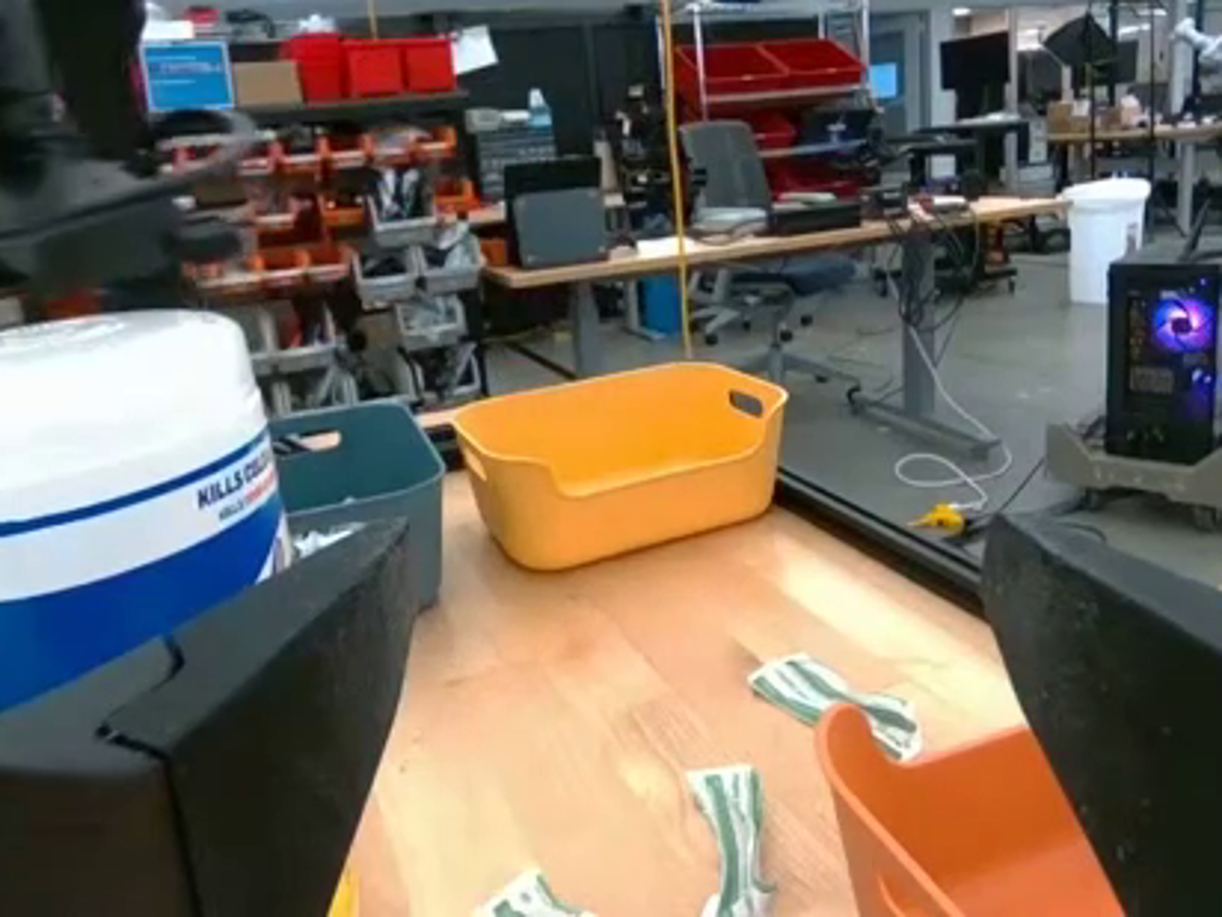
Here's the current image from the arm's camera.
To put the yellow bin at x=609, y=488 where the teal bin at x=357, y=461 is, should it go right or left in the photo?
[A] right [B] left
B
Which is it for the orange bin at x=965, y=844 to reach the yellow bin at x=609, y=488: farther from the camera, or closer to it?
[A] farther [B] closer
A
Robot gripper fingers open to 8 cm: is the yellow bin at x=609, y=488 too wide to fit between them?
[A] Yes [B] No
A
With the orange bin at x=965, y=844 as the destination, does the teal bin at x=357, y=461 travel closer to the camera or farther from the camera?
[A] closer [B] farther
A
